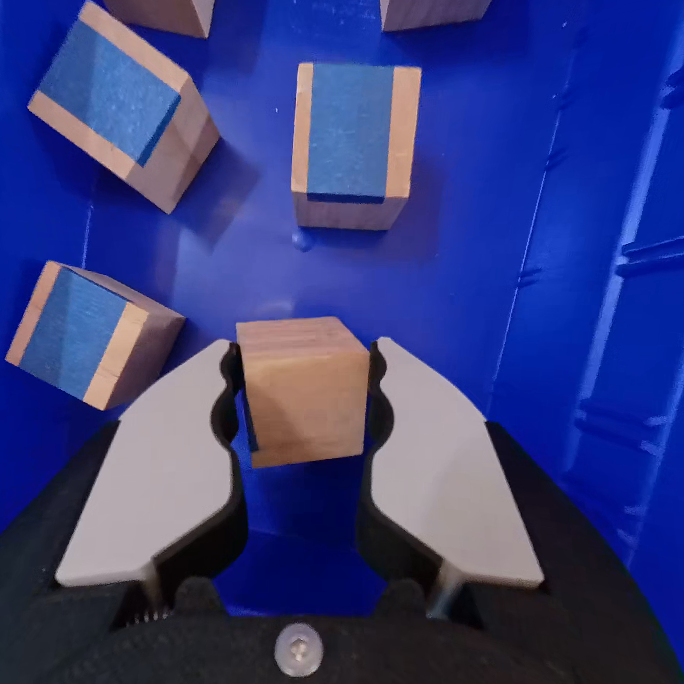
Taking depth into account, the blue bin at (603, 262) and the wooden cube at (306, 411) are 0.10 m apart.
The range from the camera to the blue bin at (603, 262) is 0.14 m.
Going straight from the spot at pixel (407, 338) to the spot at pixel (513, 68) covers 0.11 m.
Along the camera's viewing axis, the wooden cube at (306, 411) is 0.13 m out.
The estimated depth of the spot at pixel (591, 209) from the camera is 0.15 m.
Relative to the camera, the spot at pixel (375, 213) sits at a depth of 0.15 m.
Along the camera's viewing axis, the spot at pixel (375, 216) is 0.15 m out.
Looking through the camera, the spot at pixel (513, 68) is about 0.18 m away.
